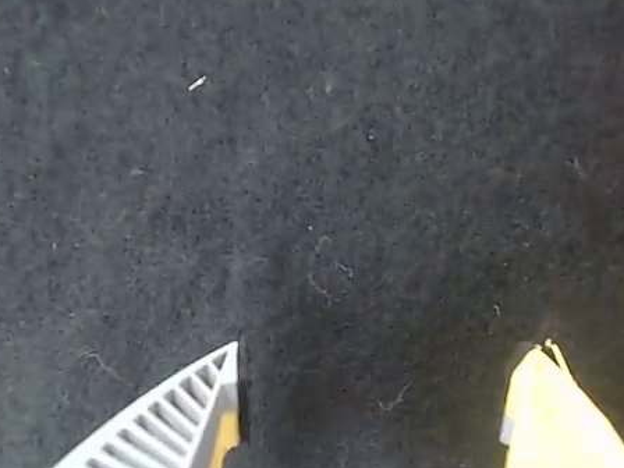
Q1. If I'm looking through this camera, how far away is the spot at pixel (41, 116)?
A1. 5.5 inches.

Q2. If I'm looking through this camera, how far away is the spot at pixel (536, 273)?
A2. 5.5 inches.

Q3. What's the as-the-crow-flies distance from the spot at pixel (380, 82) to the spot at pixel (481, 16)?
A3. 1.0 inches.

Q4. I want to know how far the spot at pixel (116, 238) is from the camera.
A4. 5.4 inches.

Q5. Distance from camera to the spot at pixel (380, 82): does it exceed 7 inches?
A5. No.

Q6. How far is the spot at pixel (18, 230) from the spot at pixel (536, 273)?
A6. 4.5 inches.

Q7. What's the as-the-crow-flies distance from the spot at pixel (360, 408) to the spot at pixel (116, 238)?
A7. 2.6 inches.

